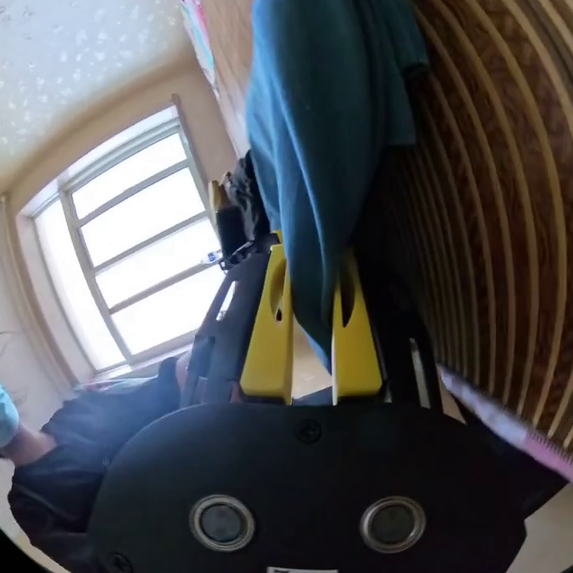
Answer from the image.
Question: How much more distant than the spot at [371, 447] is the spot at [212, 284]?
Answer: It's 1588 mm farther away.

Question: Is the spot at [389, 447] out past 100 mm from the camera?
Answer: No

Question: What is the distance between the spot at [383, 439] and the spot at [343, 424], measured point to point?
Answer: Somewhere around 10 mm.

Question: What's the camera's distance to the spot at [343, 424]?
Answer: It's about 49 mm away.

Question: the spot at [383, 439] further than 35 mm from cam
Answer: Yes

